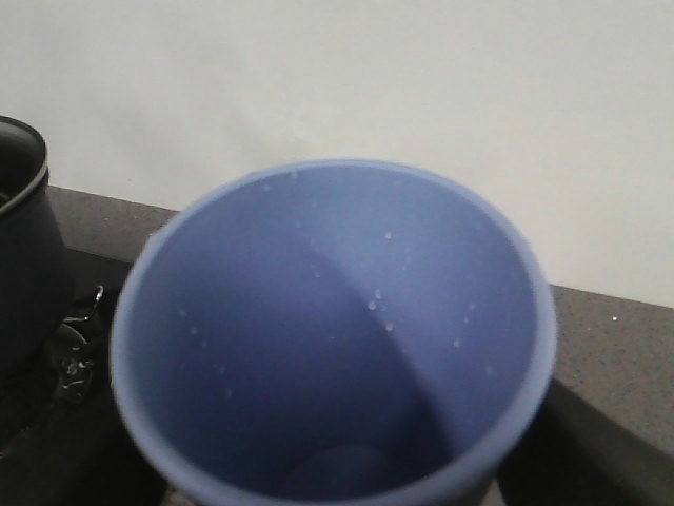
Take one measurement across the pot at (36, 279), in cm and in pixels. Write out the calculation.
True span ≈ 12.5 cm
Edges: (36, 131), (36, 348)
Apparent span = 348 - 131 = 217 px
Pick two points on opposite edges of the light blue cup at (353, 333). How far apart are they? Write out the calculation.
True span ≈ 6.8 cm
Edges: (113, 333), (555, 333)
Apparent span = 555 - 113 = 442 px
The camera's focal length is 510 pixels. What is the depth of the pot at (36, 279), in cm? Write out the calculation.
Distance from the camera = focal length * true span / apparent span = 510 * 12.5 / 217 = 29.4 cm
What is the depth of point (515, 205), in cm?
43.9
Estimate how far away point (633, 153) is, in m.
0.390
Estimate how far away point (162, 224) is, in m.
0.533
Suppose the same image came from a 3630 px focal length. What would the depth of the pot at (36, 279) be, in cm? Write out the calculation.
Distance from the camera = focal length * true span / apparent span = 3630 * 12.5 / 217 = 209.1 cm
